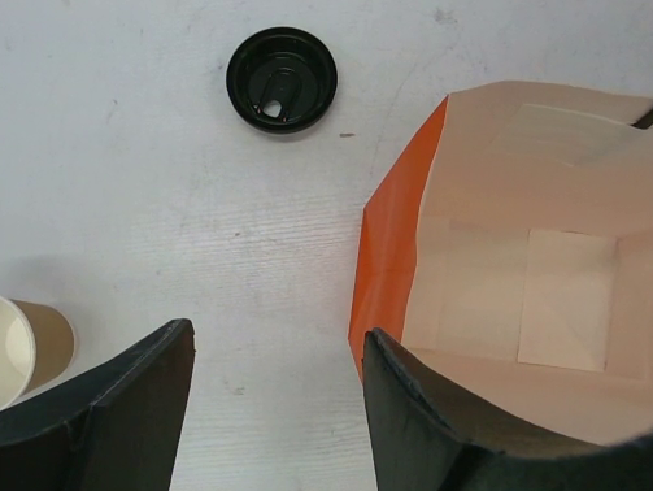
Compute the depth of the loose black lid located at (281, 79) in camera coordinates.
Around 17.1 inches
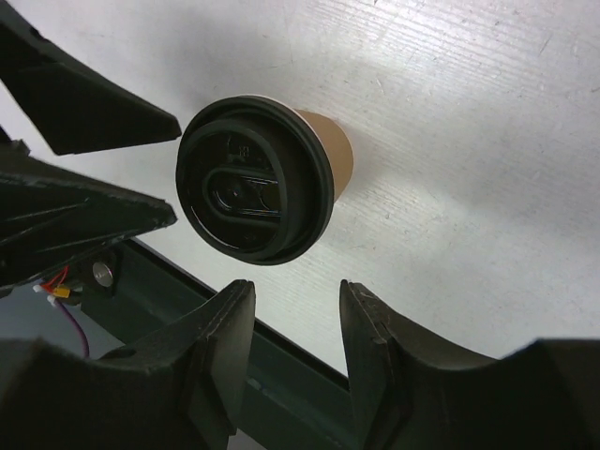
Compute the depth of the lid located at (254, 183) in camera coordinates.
Around 7.0 inches
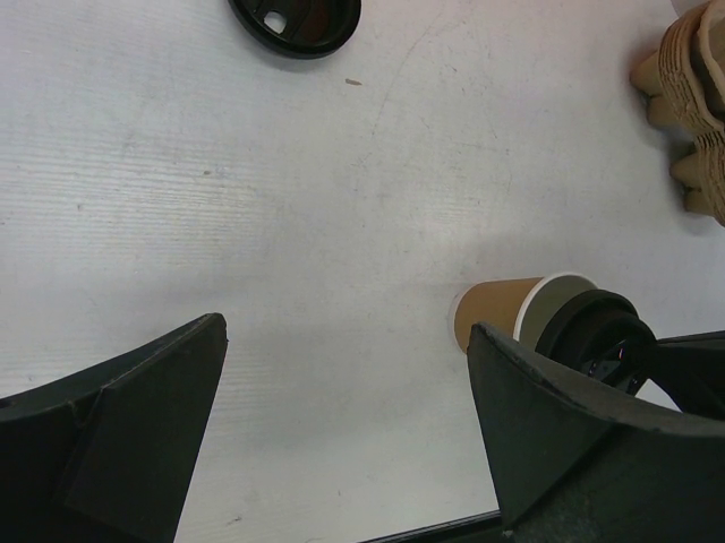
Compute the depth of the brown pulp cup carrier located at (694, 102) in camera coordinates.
Around 15.0 inches
